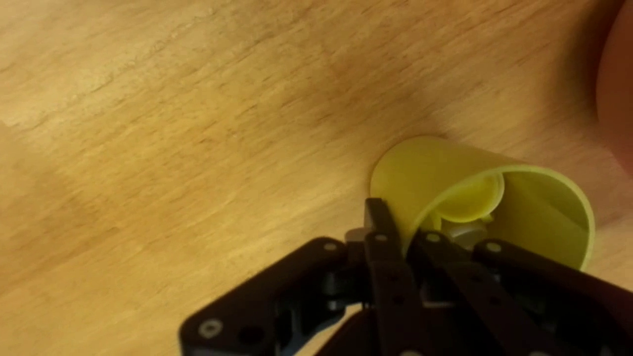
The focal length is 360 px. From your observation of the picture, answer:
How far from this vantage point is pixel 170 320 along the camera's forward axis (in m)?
0.23

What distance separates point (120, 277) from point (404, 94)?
0.19 metres

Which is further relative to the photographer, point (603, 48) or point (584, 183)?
point (584, 183)

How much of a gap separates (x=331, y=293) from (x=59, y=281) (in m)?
0.18

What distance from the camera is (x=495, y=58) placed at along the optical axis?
192 millimetres

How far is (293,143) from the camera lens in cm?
19.6

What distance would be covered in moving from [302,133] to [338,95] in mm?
27

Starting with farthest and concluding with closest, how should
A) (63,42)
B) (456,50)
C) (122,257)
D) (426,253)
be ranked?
(122,257), (456,50), (63,42), (426,253)

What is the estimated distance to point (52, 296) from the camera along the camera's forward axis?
0.22m

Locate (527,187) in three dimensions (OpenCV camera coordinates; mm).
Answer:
(96, 3, 167)

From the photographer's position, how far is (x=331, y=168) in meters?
0.20

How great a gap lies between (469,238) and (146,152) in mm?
172

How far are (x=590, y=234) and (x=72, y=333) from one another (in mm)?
283

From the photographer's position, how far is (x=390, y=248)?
12.1 centimetres

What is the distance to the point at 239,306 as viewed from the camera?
0.09 m

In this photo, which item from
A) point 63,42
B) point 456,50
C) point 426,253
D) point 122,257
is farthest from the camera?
point 122,257

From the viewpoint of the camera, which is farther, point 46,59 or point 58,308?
point 58,308

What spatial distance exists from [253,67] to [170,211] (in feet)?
0.30

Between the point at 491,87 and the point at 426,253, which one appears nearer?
the point at 426,253

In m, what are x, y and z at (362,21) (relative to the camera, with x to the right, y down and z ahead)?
(0.021, -0.077, 0.176)

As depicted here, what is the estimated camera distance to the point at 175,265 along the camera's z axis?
21.7 cm

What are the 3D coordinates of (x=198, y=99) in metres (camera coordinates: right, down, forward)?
(-0.060, -0.040, 0.181)

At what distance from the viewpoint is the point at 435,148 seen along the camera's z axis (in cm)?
17.1
